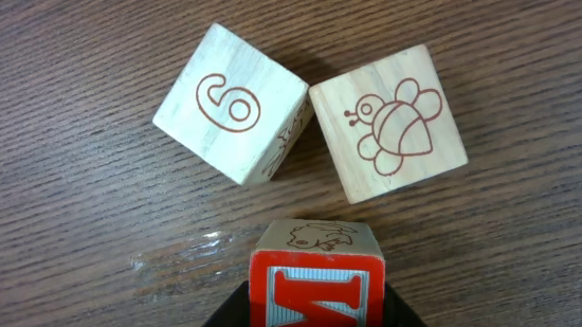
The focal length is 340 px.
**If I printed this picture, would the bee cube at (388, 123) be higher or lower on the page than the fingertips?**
Higher.

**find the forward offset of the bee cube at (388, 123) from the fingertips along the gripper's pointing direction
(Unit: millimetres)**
7 millimetres.

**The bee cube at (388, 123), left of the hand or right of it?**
Right.

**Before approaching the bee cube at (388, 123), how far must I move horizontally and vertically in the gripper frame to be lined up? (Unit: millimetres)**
Right 17 millimetres and up 48 millimetres.

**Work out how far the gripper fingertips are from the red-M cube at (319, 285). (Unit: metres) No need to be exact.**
0.02 metres.

